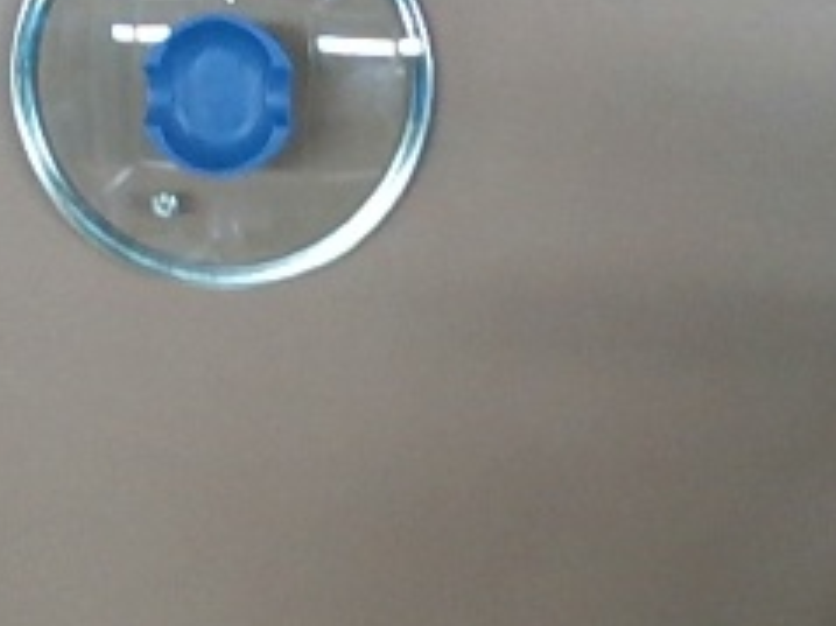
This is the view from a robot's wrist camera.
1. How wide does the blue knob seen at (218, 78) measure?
approximately 2.1 inches
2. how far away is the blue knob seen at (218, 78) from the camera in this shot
approximately 20.1 inches
